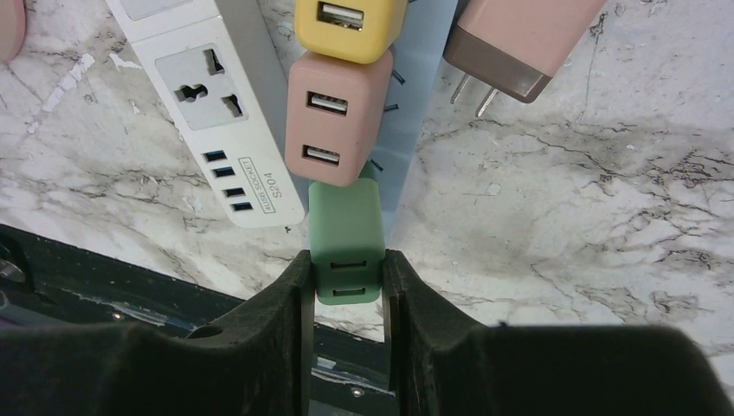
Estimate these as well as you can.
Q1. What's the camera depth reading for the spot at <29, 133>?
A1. The camera is 24.5 cm from the spot at <29, 133>.

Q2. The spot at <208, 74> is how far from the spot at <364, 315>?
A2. Around 19.7 cm, point to point.

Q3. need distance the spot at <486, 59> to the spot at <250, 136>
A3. Roughly 10.7 cm.

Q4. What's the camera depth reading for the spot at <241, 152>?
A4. Around 18.1 cm.

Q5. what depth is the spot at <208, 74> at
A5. I'd estimate 16.1 cm.

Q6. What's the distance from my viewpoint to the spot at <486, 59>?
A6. About 13.8 cm.

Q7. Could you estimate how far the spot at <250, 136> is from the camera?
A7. 17.5 cm.

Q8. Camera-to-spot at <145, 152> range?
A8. Close to 23.5 cm.

